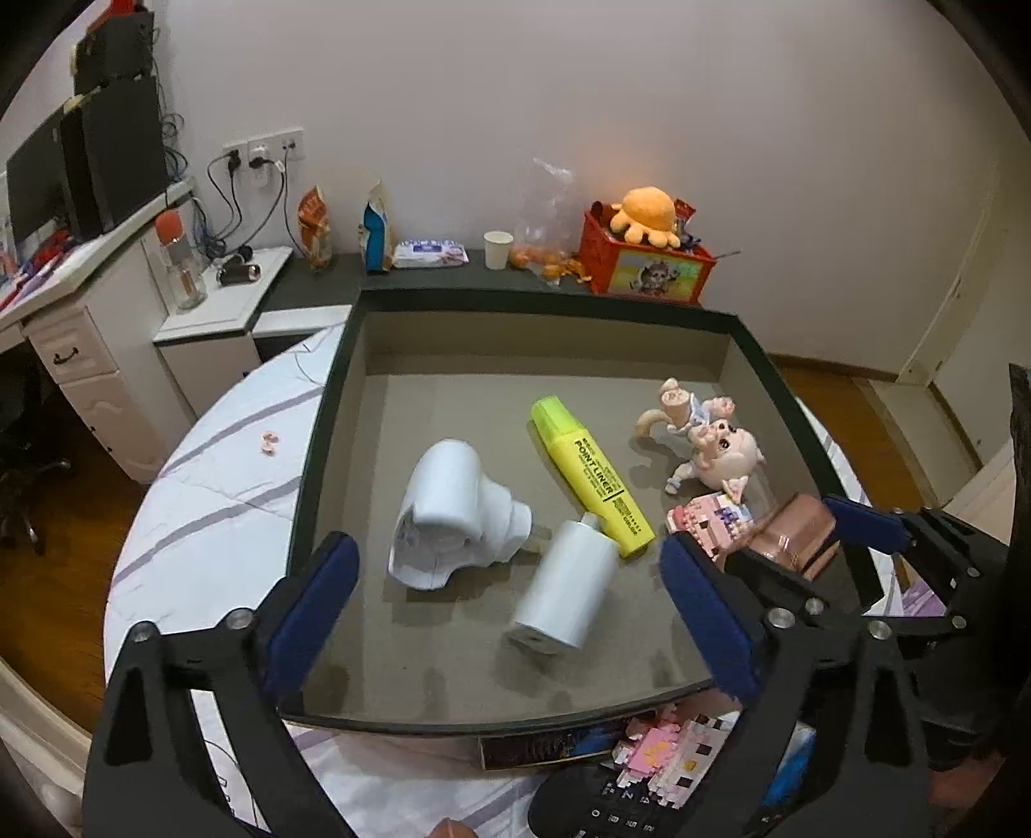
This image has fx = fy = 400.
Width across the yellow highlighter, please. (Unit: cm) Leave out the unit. 2.6
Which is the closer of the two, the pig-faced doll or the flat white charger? flat white charger
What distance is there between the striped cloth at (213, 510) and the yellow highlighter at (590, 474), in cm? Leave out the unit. 21.4
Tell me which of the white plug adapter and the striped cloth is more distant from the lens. striped cloth
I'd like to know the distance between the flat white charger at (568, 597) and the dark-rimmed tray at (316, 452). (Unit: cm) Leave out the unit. 11.9
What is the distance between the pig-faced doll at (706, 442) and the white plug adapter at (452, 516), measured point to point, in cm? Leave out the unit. 14.2
